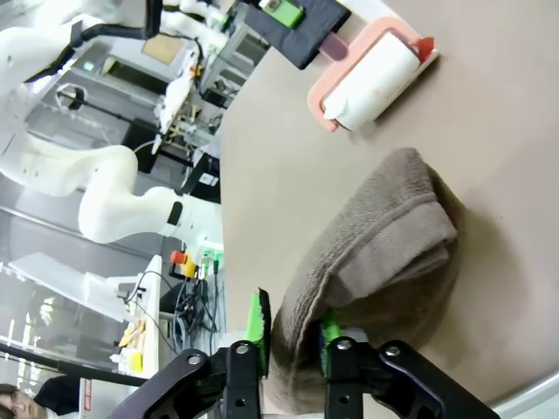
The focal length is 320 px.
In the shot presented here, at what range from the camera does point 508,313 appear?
6.47 inches

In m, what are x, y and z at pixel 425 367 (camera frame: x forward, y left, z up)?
(0.079, -0.043, -0.045)

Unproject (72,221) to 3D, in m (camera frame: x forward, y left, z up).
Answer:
(2.823, 2.127, -0.066)

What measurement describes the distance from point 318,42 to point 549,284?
294 mm

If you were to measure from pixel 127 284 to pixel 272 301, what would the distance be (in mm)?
860

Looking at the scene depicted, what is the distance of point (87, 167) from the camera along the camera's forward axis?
639 millimetres

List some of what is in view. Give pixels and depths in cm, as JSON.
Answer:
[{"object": "towel", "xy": [384, 235], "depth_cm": 11.7}]

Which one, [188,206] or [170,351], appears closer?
[188,206]

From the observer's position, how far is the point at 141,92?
430.6 centimetres

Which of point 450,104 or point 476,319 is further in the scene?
point 450,104

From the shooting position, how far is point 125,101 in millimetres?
4086

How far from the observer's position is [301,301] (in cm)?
11.8

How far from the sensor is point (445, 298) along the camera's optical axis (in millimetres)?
207

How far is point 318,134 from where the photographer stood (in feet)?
1.352

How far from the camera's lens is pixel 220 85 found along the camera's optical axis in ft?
6.452

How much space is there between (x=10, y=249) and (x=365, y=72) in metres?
3.289

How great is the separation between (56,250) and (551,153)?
341.6cm

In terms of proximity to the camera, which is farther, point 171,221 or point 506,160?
point 171,221
